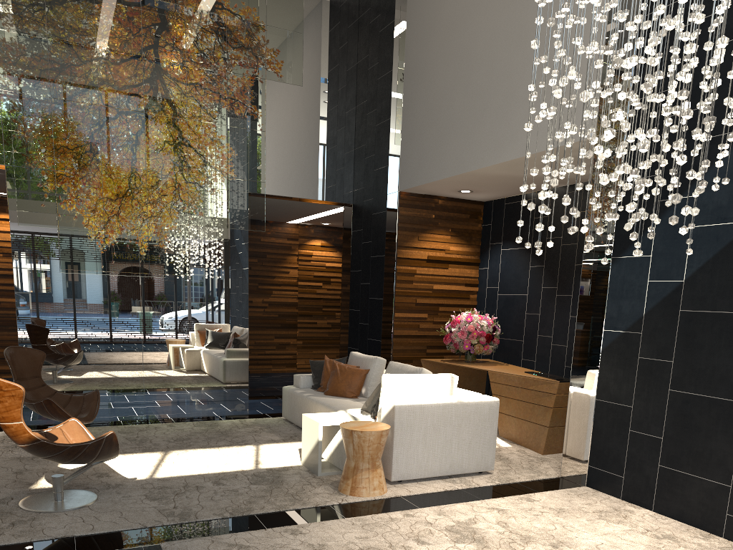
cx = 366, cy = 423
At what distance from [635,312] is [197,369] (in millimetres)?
5702

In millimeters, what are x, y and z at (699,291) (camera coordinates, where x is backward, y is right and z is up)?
(-4162, 2247, 886)

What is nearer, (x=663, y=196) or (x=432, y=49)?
(x=663, y=196)

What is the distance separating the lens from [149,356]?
808 cm

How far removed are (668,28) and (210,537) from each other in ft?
11.4

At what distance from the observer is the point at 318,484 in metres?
4.93

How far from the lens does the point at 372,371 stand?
660cm

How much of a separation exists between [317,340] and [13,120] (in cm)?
666

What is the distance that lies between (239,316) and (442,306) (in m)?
2.77

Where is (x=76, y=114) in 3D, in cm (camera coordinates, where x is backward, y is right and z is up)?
(-641, -302, 320)

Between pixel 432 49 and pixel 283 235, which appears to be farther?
pixel 283 235

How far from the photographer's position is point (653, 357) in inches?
178

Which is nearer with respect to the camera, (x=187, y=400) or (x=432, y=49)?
(x=432, y=49)

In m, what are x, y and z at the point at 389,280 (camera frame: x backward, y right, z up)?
(-8.04, 0.29, 1.86)

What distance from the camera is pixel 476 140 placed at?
6.24 meters

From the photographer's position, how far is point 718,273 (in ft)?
13.2

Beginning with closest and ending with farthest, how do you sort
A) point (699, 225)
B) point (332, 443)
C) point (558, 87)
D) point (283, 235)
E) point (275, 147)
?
point (558, 87) → point (699, 225) → point (332, 443) → point (275, 147) → point (283, 235)

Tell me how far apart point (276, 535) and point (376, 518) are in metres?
0.73

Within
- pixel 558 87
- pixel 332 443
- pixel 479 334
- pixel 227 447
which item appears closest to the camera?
pixel 558 87

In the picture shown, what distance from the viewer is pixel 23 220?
717cm

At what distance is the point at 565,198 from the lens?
324 centimetres

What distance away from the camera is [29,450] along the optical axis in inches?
159

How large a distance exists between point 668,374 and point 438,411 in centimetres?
171
